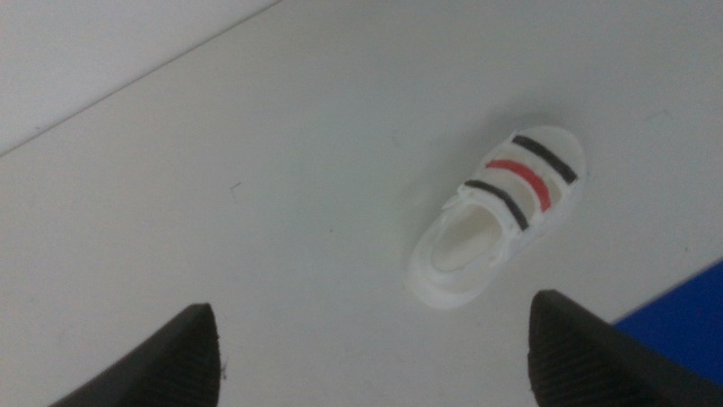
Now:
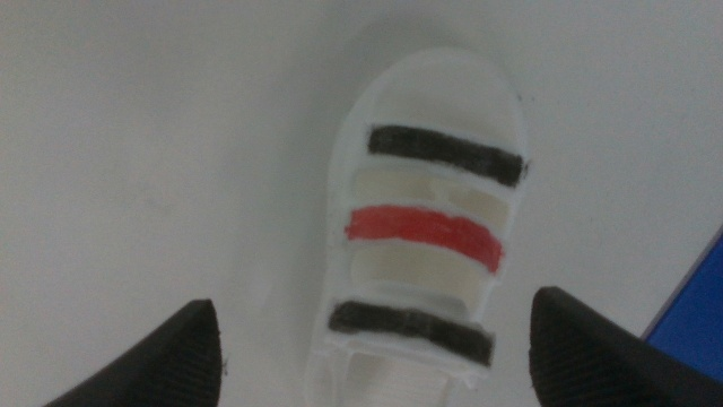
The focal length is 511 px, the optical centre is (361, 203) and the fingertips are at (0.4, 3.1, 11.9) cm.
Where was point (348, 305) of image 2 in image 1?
[474, 181]
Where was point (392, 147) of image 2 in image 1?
[523, 143]
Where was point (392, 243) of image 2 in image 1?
[505, 172]
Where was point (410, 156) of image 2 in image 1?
[529, 149]
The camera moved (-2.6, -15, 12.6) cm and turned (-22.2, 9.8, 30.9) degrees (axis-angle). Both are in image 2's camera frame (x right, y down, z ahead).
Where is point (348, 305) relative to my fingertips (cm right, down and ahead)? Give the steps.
In image 1: (474, 181)
Lens distortion: small
With the camera's turn undone = (474, 181) rotated by (22.2, -9.8, -30.9) degrees = (310, -58)
Parallax in y = -58 − 305 = -363 px
Pixels from centre = -58 − 203 = -261 px
Depth = (focal length × move down − pixels from centre × move ahead) ÷ parallax = (511 × (-15) − (-261) × 12.6) ÷ (-363) = (-7665 − (-3288.6)) ÷ (-363) = -4376.4 ÷ (-363) = 12.1 cm
Right of the camera = (x − centre x) × depth ÷ focal length = (348 − 361) × 12.1 ÷ 511 = -0.3 cm
Down from the camera = (y − centre y) × depth ÷ focal length = (305 − 203) × 12.1 ÷ 511 = 2.4 cm
From the fingertips = (right, down, depth) − fingertips = (-0.3, 2.4, 12.1) − (0.4, 3.1, 11.9) = (-0.7, -0.7, 0.2) cm
Between the fingers? yes
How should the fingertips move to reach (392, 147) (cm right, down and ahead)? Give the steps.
In image 1: (523, 143)
Lens distortion: small
With the camera's turn undone = (523, 143) rotated by (22.2, -9.8, -30.9) degrees = (335, -128)
Parallax in y = -128 − 147 = -275 px
Pixels from centre = -128 − 203 = -331 px
Depth = (focal length × move down − pixels from centre × move ahead) ÷ parallax = (511 × (-15) − (-331) × 12.6) ÷ (-275) = (-7665 − (-4170.6)) ÷ (-275) = -3494.4 ÷ (-275) = 12.7 cm
Right of the camera = (x − centre x) × depth ÷ focal length = (392 − 361) × 12.7 ÷ 511 = 0.8 cm
Down from the camera = (y − centre y) × depth ÷ focal length = (147 − 203) × 12.7 ÷ 511 = -1.4 cm
From the fingertips = (right, down, depth) − fingertips = (0.8, -1.4, 12.7) − (0.4, 3.1, 11.9) = (0.4, -4.5, 0.8) cm
Between the fingers? no
